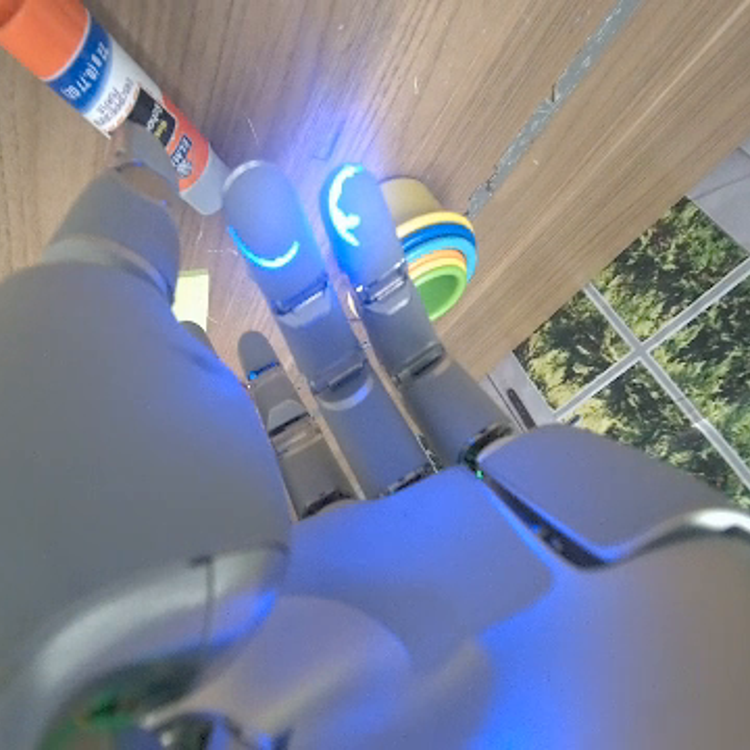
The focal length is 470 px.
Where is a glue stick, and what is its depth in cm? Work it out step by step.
Position in the image: (48, 32)
Endpoints: (92, 121), (138, 67)
Size in pixels = sqrt((138 - 92)**2 + (121 - 67)**2) = 71 px
Real size ~ 2.4 cm
Depth = focal length * real size / size in pixels = 470 * 2.4 / 71 = 15.9 cm
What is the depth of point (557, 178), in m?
0.344
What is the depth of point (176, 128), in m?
0.186
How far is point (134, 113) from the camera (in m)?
0.172
